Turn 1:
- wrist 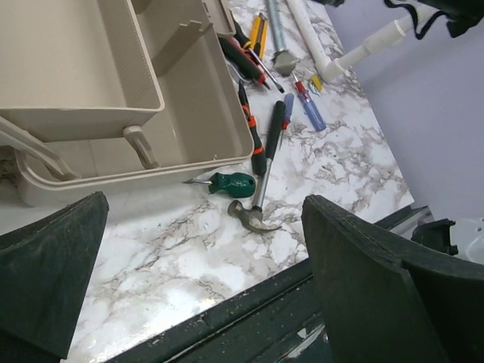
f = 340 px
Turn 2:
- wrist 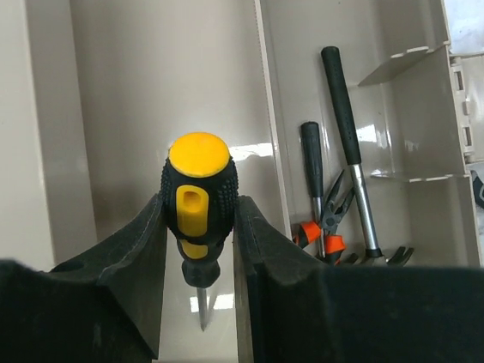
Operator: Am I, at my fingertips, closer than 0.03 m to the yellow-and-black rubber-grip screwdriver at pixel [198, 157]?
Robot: No
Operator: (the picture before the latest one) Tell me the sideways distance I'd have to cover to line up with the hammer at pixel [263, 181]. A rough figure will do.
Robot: Right: 0.07 m
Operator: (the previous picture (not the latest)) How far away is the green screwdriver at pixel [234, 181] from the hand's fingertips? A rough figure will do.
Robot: Approximately 0.28 m
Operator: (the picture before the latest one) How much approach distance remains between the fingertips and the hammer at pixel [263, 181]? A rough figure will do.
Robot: Approximately 0.21 m
